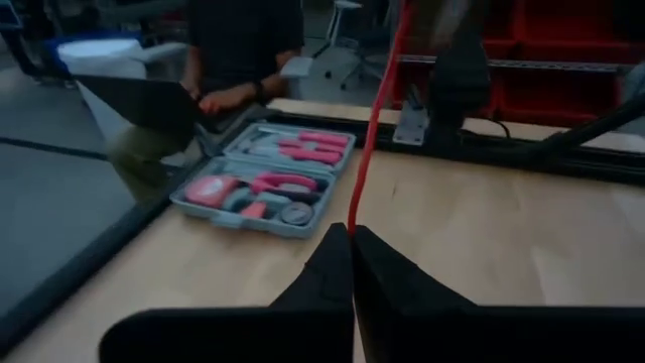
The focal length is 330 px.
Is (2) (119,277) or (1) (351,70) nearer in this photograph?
(2) (119,277)

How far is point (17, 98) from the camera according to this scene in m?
3.06

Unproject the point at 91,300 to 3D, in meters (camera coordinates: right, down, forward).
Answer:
(-0.248, 0.124, 0.343)

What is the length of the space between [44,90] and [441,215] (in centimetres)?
417.6

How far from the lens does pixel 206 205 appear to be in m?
0.43

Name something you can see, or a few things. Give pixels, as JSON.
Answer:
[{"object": "cord", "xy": [355, 206]}]

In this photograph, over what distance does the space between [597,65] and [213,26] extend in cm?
172.8

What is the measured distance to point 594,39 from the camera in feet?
5.12

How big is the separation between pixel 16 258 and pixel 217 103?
1251 mm

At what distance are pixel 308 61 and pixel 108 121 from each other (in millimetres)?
1803

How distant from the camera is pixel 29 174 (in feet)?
6.61

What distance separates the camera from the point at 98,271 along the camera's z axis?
373 millimetres

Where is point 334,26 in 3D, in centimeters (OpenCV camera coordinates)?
(8.5, -142.1, 292.9)

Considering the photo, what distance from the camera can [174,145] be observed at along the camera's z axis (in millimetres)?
1171

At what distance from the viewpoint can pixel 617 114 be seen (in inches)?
17.65

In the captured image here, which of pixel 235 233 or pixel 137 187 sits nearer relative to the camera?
pixel 235 233

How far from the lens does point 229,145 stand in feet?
1.84

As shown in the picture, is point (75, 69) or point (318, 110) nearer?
point (318, 110)
